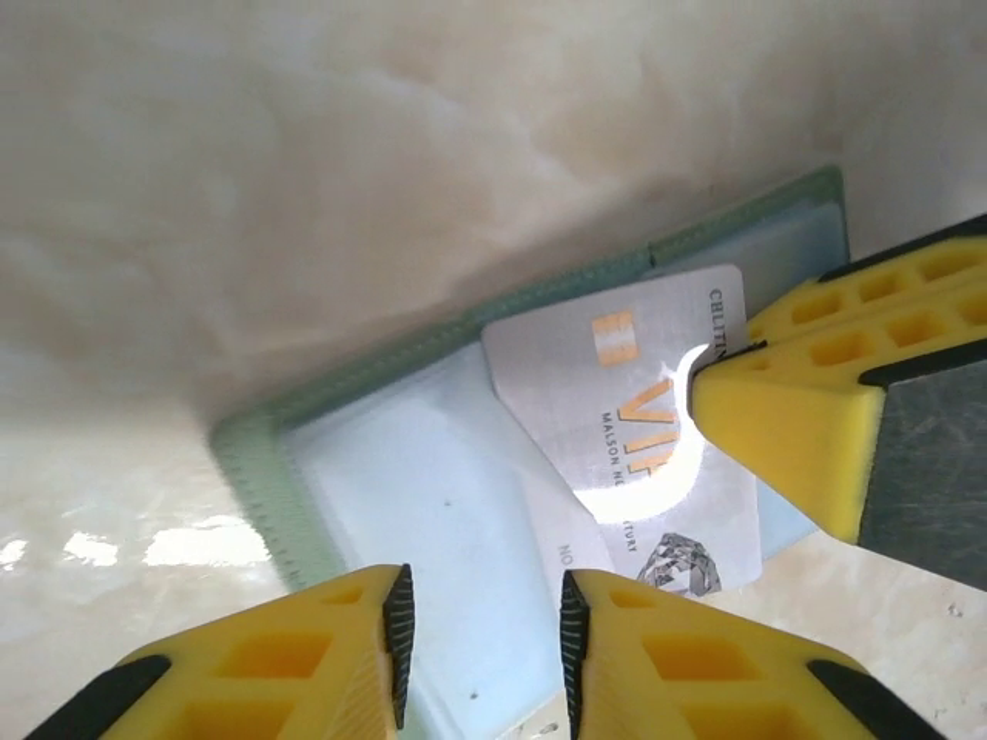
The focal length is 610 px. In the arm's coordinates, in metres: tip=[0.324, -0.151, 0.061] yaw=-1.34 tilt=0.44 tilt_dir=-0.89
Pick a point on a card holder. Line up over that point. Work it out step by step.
Card holder: pixel (389, 461)
Going straight down, the gripper lands at: (406, 476)
Offset right in the picture ≈ -0.003 m
Offset up in the picture ≈ 0.004 m
Picture right, in the arm's axes = (cos(yaw), sin(yaw)) = (cos(-1.34), sin(-1.34)) = (0.229, -0.973)
Picture up, in the arm's axes = (-sin(yaw), cos(yaw)) = (0.973, 0.229)
Move = offset right · picture right + offset up · picture up = -0.003 · (0.229, -0.973) + 0.004 · (0.973, 0.229) = (0.003, 0.004) m
Target = tip + move = (0.324, -0.151) + (0.003, 0.004) = (0.327, -0.147) m
Length of the move = √(0.003² + 0.004²) = 0.005 m
Lined up to begin with (within 0.02 m)? 0.005 < 0.02, so yes
